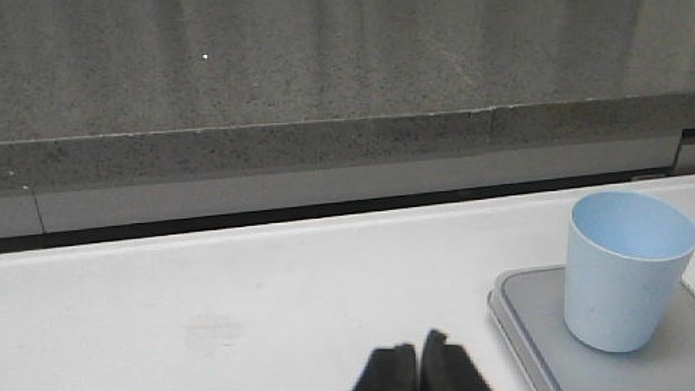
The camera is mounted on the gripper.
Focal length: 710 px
The cup at 629,239 — depth?
Answer: 45.6 centimetres
How long is the cup at 629,239 in reality?
Answer: 10.0 centimetres
Not the length, the width: how wide is the cup at 629,239?
Answer: 6.6 centimetres
